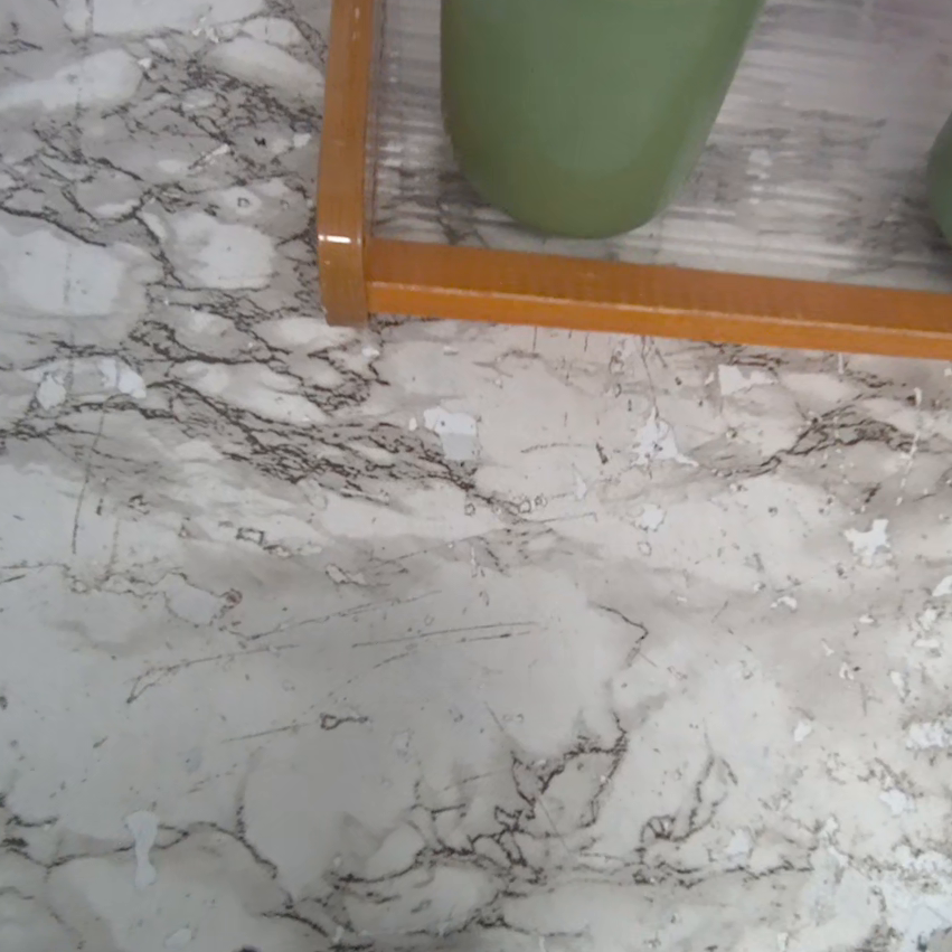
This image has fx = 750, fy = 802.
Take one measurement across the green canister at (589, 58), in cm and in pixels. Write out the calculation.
Real size ~ 6.9 cm
Edge pixels: (442, 58), (738, 58)
Apparent size = 738 - 442 = 296 px
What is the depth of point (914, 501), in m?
0.227
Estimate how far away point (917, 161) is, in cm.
26.1
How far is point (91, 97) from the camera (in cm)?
22.4
